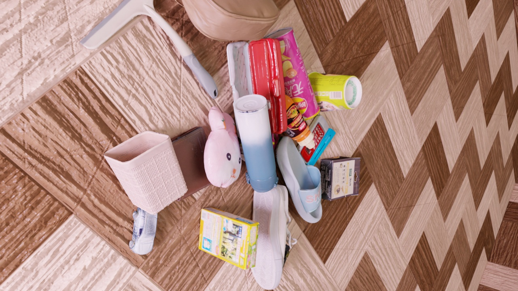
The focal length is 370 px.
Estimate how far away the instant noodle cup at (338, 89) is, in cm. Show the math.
Opposite edges: (313, 91), (362, 91)
Real size across the view ≈ 12.3 cm
Size in the image = 362 − 313 = 49 px
Distance = focal length × real size / size in the image = 370 × 12.3 / 49 = 92.9 cm
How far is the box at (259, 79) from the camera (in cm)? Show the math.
Opposite edges: (262, 38), (272, 134)
Real size across the view ≈ 20.0 cm
Size in the image = √((272 − 262)² + (134 − 38)²) = 97 px
Distance = focal length × real size / size in the image = 370 × 20.0 / 97 = 76.3 cm
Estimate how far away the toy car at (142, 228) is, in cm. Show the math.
Opposite edges: (144, 210), (139, 254)
Real size across the view ≈ 8.0 cm
Size in the image = √((144 − 139)² + (254 − 210)²) = 44 px
Distance = focal length × real size / size in the image = 370 × 8.0 / 44 = 67.3 cm
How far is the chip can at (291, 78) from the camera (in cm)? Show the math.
Opposite edges: (277, 30), (311, 119)
Real size across the view ≈ 22.1 cm
Size in the image = √((311 − 277)² + (119 − 30)²) = 95 px
Distance = focal length × real size / size in the image = 370 × 22.1 / 95 = 86.1 cm
